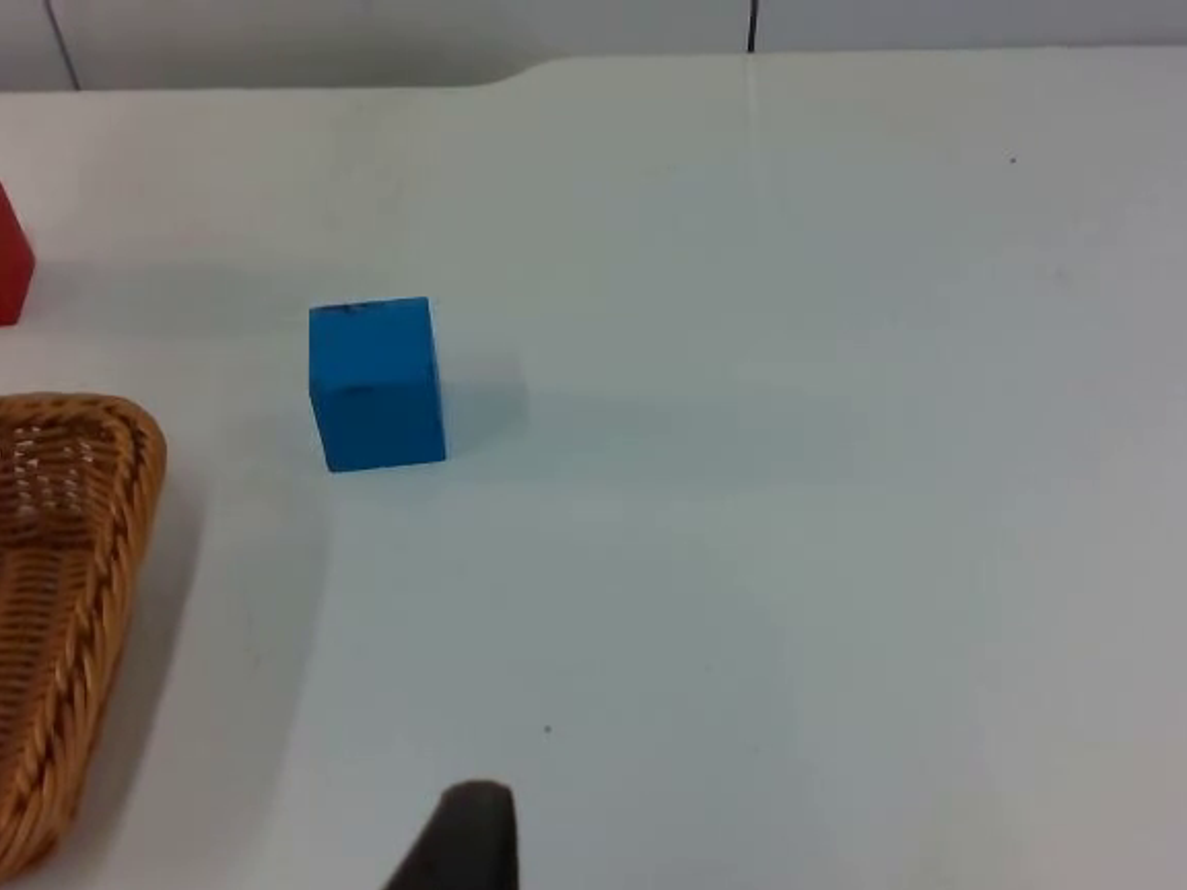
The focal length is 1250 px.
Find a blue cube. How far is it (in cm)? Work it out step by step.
Position in the image: (374, 384)
Edges: (366, 301), (383, 469)
Size in the image = √((383 − 366)² + (469 − 301)²) = 169 px
Actual size ≈ 7.0 cm
Distance from the camera = focal length × actual size ÷ size in the image = 1250 × 7.0 ÷ 169 = 51.8 cm
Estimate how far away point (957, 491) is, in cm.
51.0
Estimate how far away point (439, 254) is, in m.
0.621
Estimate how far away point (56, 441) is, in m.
0.465
